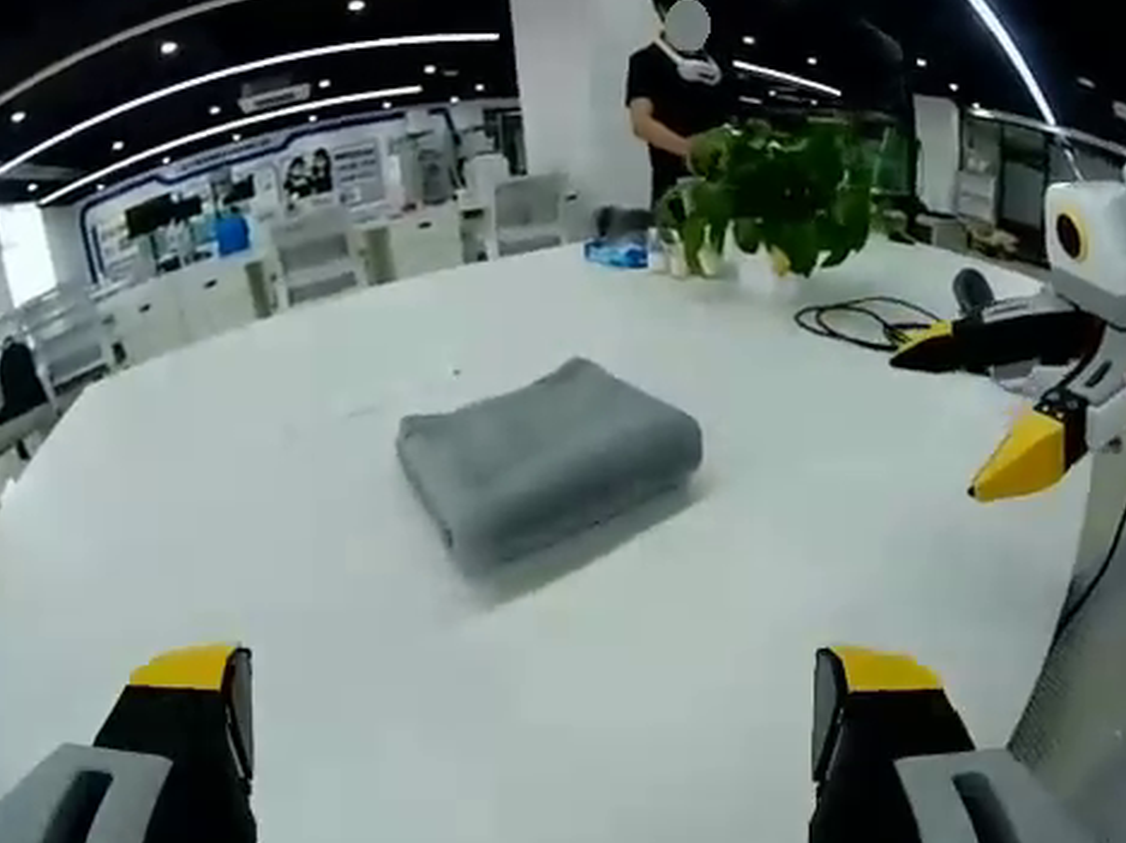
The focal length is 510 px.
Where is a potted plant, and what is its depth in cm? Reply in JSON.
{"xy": [781, 188], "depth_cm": 63.6}
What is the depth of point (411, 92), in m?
5.277
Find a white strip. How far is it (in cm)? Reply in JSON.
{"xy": [392, 92], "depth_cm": 518.9}
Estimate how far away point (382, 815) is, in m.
0.166
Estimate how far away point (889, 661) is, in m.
0.083
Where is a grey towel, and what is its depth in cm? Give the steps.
Pixel: (531, 464)
Edge pixels: (422, 500), (683, 411)
Span in pixels = sqrt((683 - 422)**2 + (500 - 411)**2) = 276 px
Physical span ~ 19.2 cm
Distance from the camera = focal length * physical span / span in pixels = 510 * 19.2 / 276 = 35.5 cm
